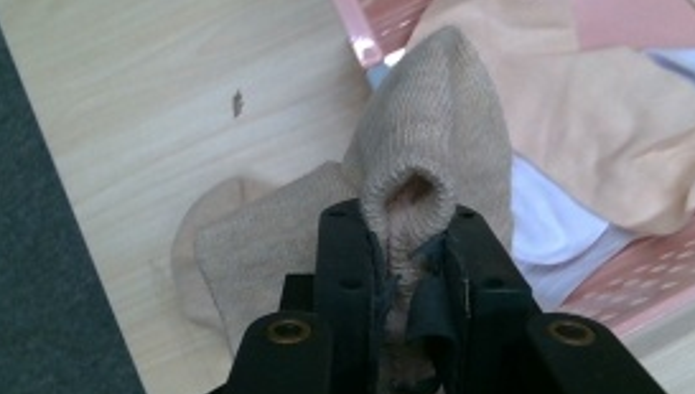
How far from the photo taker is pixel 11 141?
0.992 m

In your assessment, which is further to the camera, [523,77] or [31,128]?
[31,128]

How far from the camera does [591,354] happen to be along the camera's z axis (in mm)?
67

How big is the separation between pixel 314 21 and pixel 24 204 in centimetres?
85.0

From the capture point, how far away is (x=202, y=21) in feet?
1.100

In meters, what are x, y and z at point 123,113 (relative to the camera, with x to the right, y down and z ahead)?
(-0.132, -0.049, 0.327)

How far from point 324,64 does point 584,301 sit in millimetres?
193

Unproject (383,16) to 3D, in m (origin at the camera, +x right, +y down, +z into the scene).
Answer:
(0.021, -0.105, 0.325)

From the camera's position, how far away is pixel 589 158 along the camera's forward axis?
0.958 ft

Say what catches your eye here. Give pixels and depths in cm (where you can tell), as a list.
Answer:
- beige sock [434,115]
- peach sock [596,125]: 29.4 cm

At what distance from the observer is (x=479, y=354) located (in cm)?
7.8

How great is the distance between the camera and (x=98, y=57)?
13.15 inches

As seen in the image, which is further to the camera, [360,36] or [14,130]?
[14,130]

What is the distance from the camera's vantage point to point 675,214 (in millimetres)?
279

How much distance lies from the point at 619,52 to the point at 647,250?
0.108 meters

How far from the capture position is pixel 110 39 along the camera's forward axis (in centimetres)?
33.6

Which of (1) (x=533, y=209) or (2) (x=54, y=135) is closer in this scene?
(1) (x=533, y=209)

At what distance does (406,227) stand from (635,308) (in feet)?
0.548
